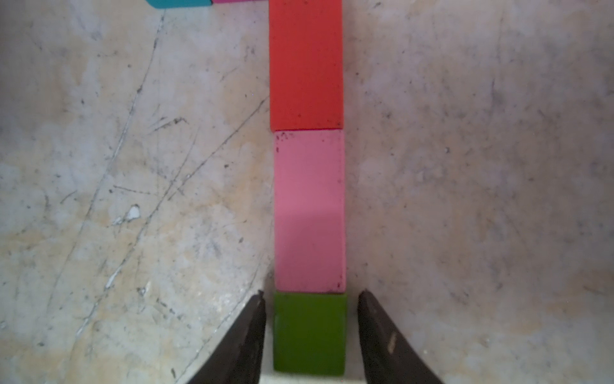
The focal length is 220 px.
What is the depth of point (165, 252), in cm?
10.4
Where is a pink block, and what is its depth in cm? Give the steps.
Pixel: (310, 152)
Edges: (274, 211), (344, 211)
Apparent size = 344 - 274 = 70 px
Physical size ~ 2.8 cm
Distance from the camera = focal length * physical size / apparent size = 220 * 2.8 / 70 = 8.8 cm
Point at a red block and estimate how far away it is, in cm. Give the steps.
Pixel: (305, 31)
Edges: (270, 65), (342, 64)
Apparent size = sqrt((342 - 270)**2 + (65 - 64)**2) = 72 px
Physical size ~ 2.9 cm
Distance from the camera = focal length * physical size / apparent size = 220 * 2.9 / 72 = 8.9 cm
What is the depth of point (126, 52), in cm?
10.6
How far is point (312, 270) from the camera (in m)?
0.086
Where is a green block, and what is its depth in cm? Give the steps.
Pixel: (310, 316)
Edges: (274, 332), (345, 335)
Apparent size = sqrt((345 - 274)**2 + (335 - 332)**2) = 71 px
Physical size ~ 2.9 cm
Distance from the camera = focal length * physical size / apparent size = 220 * 2.9 / 71 = 9.0 cm
